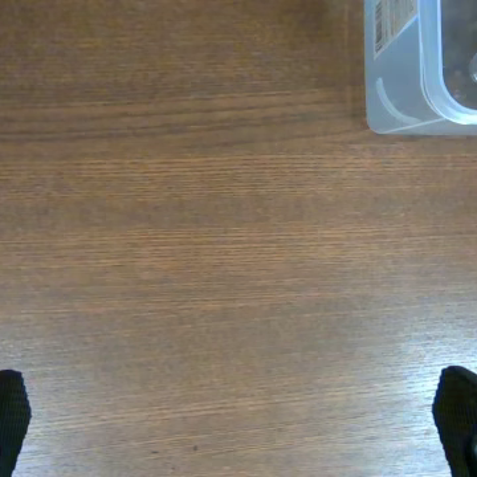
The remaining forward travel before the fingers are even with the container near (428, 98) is 5 in.
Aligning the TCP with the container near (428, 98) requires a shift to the right.
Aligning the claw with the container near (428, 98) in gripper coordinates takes 3 in to the right and 2 in up.
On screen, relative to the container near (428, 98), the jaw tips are lower.
